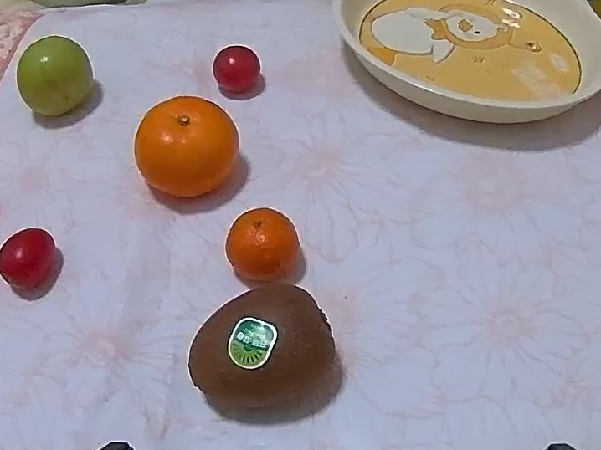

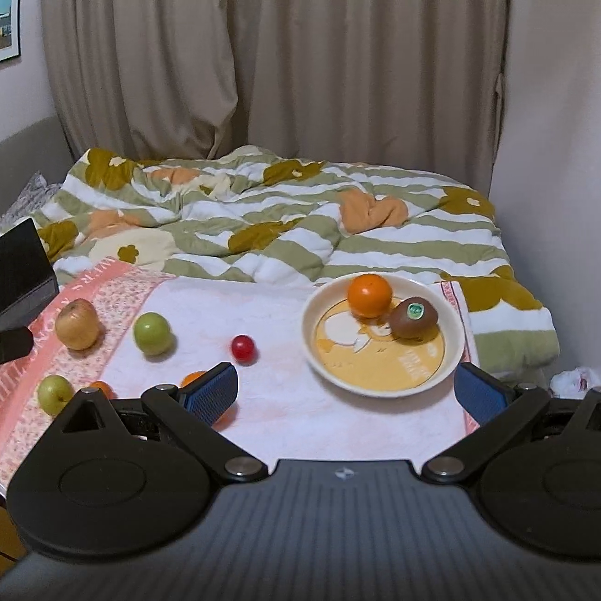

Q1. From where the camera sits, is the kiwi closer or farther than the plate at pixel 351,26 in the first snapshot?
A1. Closer.

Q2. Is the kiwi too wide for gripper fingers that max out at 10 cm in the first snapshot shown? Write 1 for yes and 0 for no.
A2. 0

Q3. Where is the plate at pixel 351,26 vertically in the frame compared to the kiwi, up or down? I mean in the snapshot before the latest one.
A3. Up.

